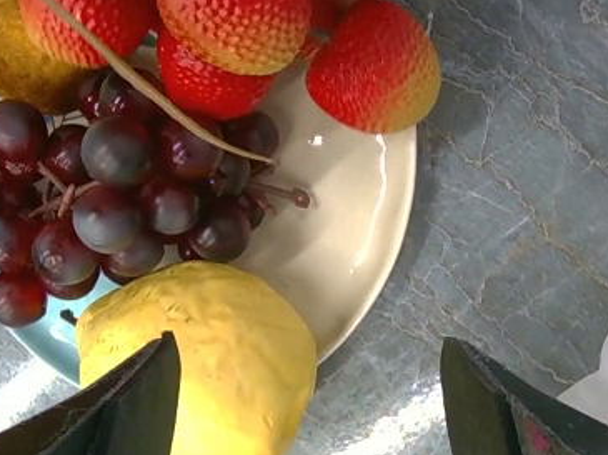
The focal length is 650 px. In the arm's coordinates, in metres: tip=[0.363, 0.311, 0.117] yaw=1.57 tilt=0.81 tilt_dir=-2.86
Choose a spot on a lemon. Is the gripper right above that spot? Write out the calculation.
Lemon: pixel (245, 345)
Spot straight below the gripper: (388, 295)
Error right in the image: about -0.034 m
Error up in the image: about -0.010 m
Image right, in the arm's axes = (cos(yaw), sin(yaw)) = (cos(1.57), sin(1.57)) = (0.001, 1.000)
Image up, in the arm's axes = (-sin(yaw), cos(yaw)) = (-1.000, 0.001)
Move = error right * image right + error up * image up = -0.034 * (0.001, 1.000) + (-0.010) * (-1.000, 0.001) = (0.010, -0.034) m
New position = tip + move = (0.363, 0.311) + (0.010, -0.034) = (0.373, 0.277) m
Length of the move = sqrt(0.010^2 + (-0.034)^2) = 0.035 m
Lined up (within 0.02 m)? 0.035 >= 0.02, so no
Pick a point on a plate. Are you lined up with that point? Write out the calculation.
Plate: pixel (330, 254)
Spot straight below the gripper: (388, 295)
Error right in the image: about -0.020 m
Error up in the image: about 0.015 m
Image right, in the arm's axes = (cos(yaw), sin(yaw)) = (cos(1.57), sin(1.57)) = (0.001, 1.000)
Image up, in the arm's axes = (-sin(yaw), cos(yaw)) = (-1.000, 0.001)
Move = error right * image right + error up * image up = -0.020 * (0.001, 1.000) + 0.015 * (-1.000, 0.001) = (-0.015, -0.020) m
New position = tip + move = (0.363, 0.311) + (-0.015, -0.020) = (0.348, 0.291) m
Length of the move = sqrt((-0.015)^2 + (-0.020)^2) = 0.025 m
Lined up (within 0.02 m)? 0.025 >= 0.02, so no
